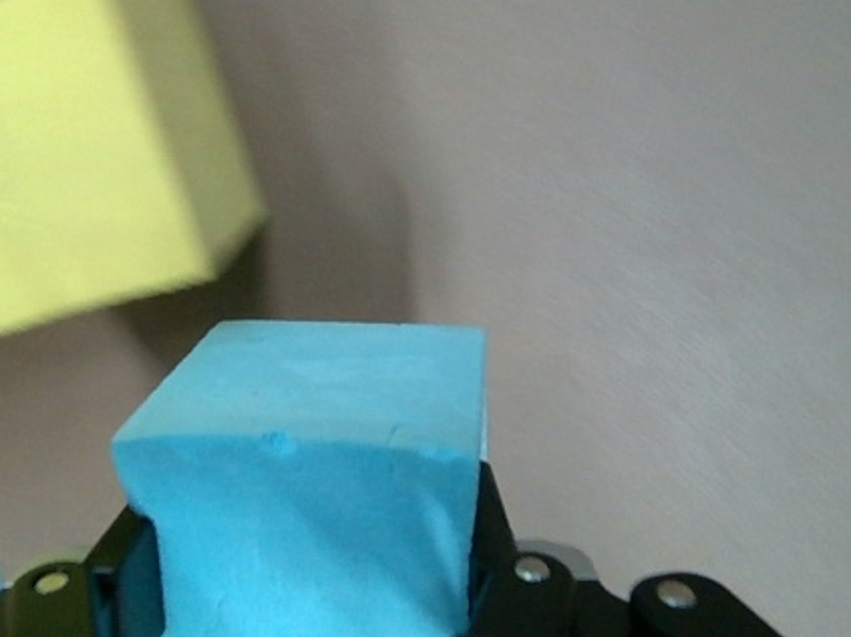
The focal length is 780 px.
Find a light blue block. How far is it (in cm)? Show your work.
Pixel: (302, 459)
Opposite edges: (133, 506), (473, 506)
Apparent size = 473 - 133 = 340 px
Real size ≈ 5.4 cm
Distance from the camera = focal length * real size / apparent size = 780 * 5.4 / 340 = 12.4 cm
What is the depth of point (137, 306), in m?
0.219
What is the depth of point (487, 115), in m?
0.202
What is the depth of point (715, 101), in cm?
19.8
